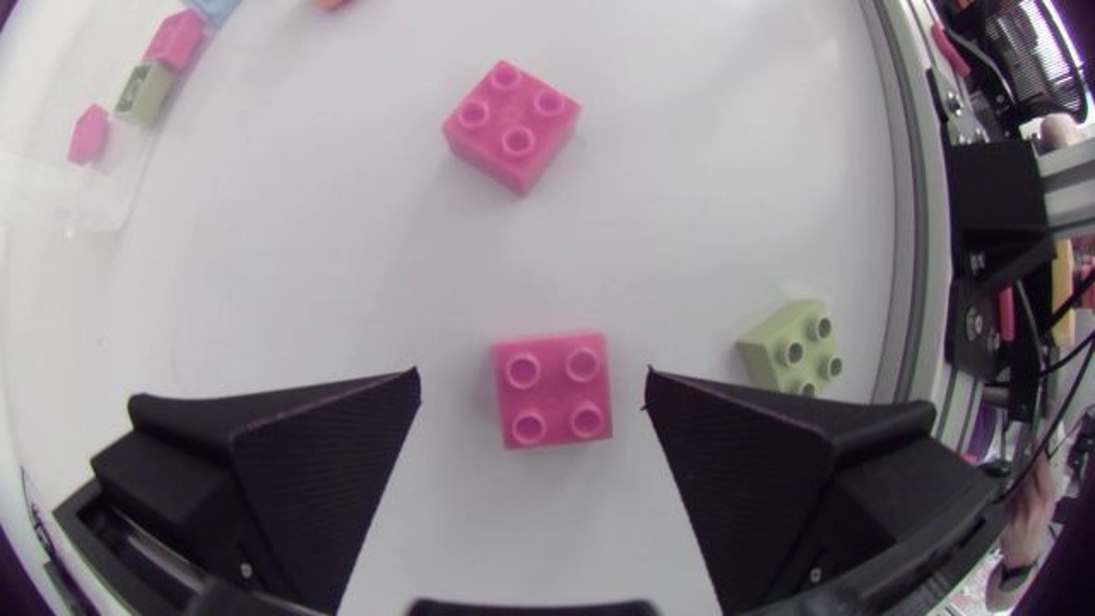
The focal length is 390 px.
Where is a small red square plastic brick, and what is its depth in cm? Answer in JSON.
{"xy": [553, 367], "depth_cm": 10.4}
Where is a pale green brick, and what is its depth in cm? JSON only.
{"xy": [793, 336], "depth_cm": 10.6}
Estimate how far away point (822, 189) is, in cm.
13.2
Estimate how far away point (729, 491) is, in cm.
5.7
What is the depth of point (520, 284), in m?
0.125
